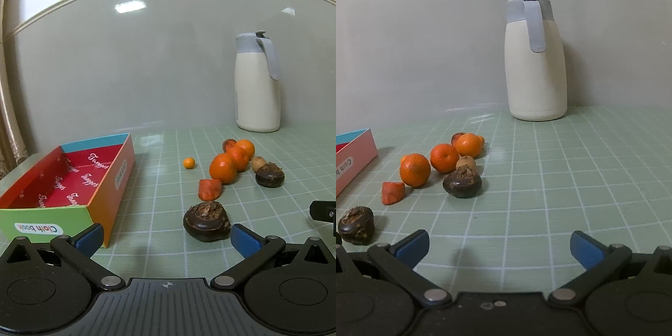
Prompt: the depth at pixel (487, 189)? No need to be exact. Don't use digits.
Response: two hundred fifty-one millimetres

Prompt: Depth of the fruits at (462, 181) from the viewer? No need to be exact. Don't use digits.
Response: two hundred thirty-one millimetres

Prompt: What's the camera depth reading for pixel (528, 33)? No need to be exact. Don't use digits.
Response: three hundred sixteen millimetres

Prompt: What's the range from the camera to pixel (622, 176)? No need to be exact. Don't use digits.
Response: two hundred forty-one millimetres

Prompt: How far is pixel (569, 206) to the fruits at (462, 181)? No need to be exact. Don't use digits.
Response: one hundred fifteen millimetres

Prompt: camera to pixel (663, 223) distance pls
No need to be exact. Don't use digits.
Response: one hundred sixty-four millimetres

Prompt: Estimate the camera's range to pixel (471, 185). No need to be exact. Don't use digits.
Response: two hundred thirty millimetres

